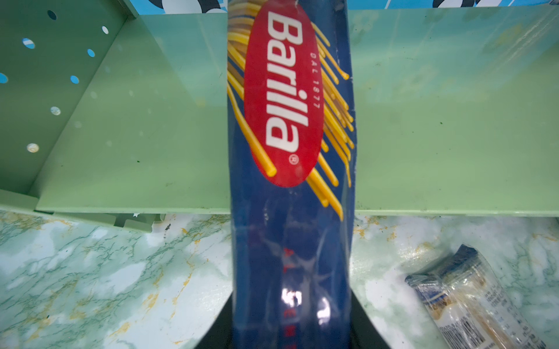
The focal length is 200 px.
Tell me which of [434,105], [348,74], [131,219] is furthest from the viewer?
[131,219]

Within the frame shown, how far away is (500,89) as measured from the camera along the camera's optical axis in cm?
15.4

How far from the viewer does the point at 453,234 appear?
0.231 meters

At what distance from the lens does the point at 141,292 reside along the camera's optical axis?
0.713ft

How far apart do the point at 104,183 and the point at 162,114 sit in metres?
0.060

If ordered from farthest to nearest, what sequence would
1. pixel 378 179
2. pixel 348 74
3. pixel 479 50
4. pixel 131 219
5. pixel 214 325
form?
pixel 131 219
pixel 479 50
pixel 378 179
pixel 348 74
pixel 214 325

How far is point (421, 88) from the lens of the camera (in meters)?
0.157

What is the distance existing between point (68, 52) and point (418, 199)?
27.7 cm

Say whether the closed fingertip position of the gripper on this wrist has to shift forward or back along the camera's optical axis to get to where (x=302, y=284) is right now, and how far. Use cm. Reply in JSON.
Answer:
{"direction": "back", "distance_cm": 4.1}

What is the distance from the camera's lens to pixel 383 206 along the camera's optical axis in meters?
0.121

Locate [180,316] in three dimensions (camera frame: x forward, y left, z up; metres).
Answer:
(0.208, 0.115, -0.152)

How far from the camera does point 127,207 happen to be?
126 millimetres

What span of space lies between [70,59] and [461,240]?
1.367 feet

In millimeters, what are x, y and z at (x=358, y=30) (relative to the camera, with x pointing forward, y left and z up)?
(188, -68, 121)

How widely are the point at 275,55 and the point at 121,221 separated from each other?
21.5 cm

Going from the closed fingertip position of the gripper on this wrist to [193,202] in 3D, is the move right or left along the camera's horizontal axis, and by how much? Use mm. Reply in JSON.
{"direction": "left", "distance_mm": 61}

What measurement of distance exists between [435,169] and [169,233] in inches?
11.01

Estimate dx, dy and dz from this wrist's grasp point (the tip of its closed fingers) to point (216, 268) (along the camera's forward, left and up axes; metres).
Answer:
(0.130, 0.083, -0.061)

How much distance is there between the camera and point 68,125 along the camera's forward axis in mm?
153

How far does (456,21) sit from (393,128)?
0.144 metres

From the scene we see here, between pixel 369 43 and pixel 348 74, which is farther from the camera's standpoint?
pixel 369 43

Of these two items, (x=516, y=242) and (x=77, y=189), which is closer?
(x=77, y=189)

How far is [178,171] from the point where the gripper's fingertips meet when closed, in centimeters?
9.7

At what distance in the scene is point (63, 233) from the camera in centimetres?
24.5

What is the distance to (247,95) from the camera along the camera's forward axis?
0.071m

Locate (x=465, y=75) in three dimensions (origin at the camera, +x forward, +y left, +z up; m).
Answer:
(0.161, -0.147, 0.069)

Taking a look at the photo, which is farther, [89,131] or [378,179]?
[89,131]
